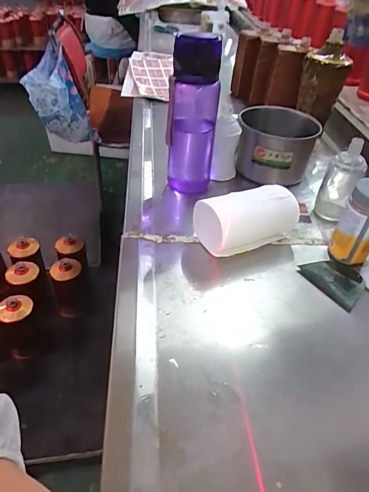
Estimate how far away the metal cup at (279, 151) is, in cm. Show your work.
Edge pixels: (240, 136), (320, 136)
Actual span: about 14.3 cm
Span in the image = 320 - 240 = 80 px
Focal length: about 380 px
Distance from the camera = focal length * actual span / span in the image = 380 * 14.3 / 80 = 67.9 cm
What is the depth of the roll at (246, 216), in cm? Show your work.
Edge pixels: (193, 232), (299, 207)
Actual span: about 14.9 cm
Span in the image = sqrt((299 - 193)^2 + (232 - 207)^2) = 109 px
Distance from the camera = focal length * actual span / span in the image = 380 * 14.9 / 109 = 51.9 cm
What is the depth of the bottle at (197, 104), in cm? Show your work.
Edge pixels: (199, 32), (188, 194)
Actual span: about 24.8 cm
Span in the image = sqrt((199 - 188)^2 + (194 - 32)^2) = 162 px
Distance from the camera = focal length * actual span / span in the image = 380 * 24.8 / 162 = 58.2 cm
